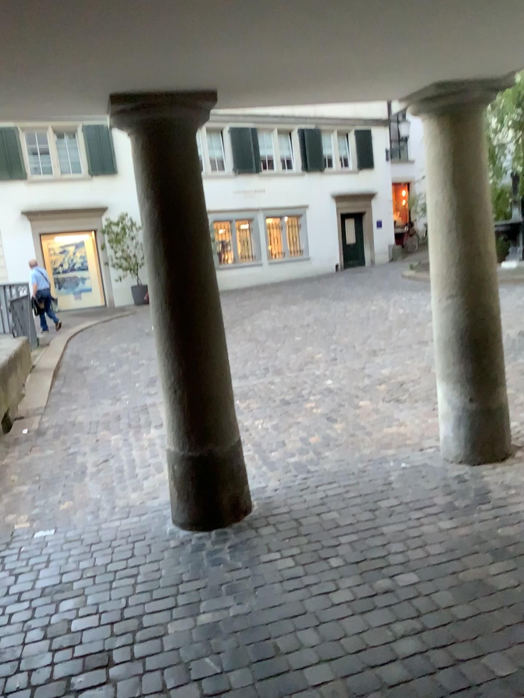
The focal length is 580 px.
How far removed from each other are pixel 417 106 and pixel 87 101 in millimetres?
1798

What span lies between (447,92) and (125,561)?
2978mm

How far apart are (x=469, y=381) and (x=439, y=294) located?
0.55 meters

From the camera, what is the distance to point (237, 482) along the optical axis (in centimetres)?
310

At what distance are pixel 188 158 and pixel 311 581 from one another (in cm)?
203

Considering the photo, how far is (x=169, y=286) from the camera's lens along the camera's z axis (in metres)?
2.92

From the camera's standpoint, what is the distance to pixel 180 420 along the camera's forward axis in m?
2.98

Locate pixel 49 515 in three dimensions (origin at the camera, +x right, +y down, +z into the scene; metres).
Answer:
(-1.26, 1.04, 3.44)

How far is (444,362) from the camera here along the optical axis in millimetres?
3514

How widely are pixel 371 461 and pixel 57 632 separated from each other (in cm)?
206

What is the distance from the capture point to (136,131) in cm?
280

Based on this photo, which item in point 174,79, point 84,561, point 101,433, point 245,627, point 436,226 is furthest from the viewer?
point 101,433

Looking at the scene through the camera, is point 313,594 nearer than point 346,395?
Yes

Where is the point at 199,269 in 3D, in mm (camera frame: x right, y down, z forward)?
(-308, -357, 2891)

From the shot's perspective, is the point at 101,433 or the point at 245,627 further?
the point at 101,433

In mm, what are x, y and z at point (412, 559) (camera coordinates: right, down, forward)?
(645, 929, 2465)

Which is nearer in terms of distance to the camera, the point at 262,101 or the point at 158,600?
the point at 158,600

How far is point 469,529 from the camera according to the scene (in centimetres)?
264

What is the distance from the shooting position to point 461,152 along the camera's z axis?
3.27 meters

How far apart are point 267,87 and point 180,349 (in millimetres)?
1381

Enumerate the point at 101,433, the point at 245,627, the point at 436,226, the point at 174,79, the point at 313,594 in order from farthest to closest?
the point at 101,433 > the point at 436,226 > the point at 174,79 > the point at 313,594 > the point at 245,627

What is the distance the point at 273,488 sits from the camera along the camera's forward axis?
133 inches

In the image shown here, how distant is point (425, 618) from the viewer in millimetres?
2072
